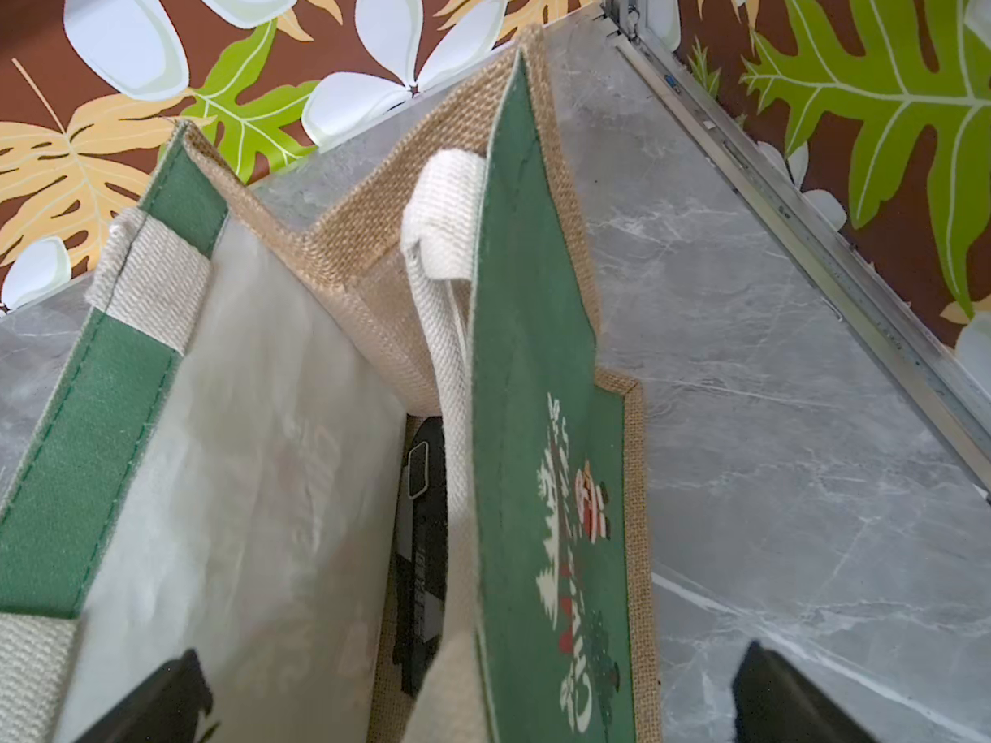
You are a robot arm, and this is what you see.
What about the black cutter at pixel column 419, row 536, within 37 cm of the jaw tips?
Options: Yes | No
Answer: Yes
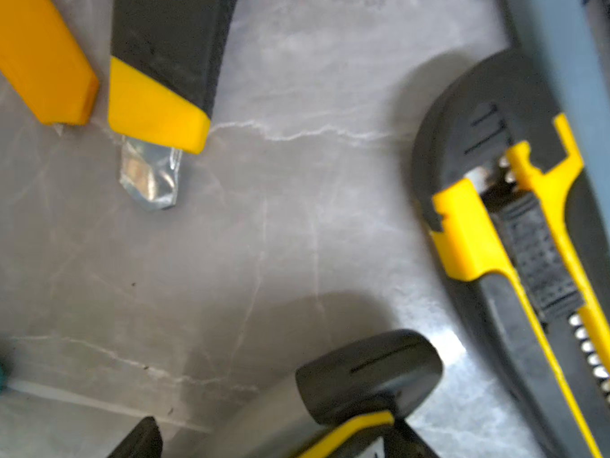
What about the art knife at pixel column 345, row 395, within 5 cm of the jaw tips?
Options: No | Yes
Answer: Yes
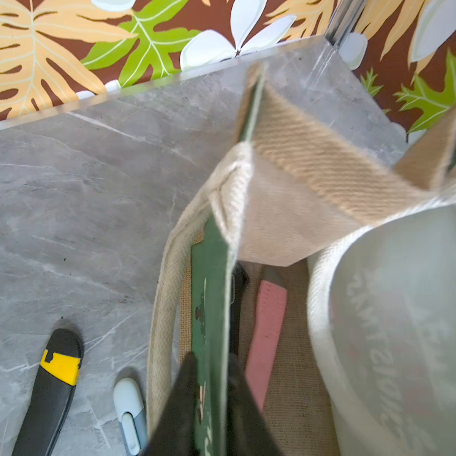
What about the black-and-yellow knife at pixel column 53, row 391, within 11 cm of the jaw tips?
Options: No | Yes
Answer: No
